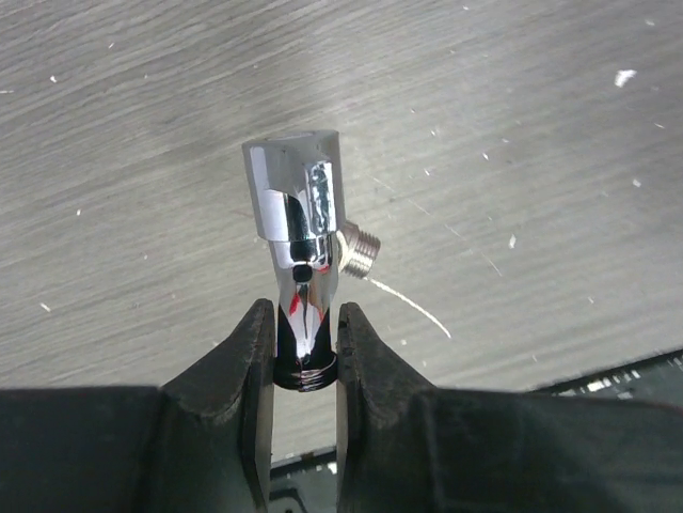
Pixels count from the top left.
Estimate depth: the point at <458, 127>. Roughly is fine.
about 263 mm
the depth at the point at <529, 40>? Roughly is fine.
about 250 mm
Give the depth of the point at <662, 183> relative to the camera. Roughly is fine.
about 286 mm
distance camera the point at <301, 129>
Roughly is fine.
about 254 mm
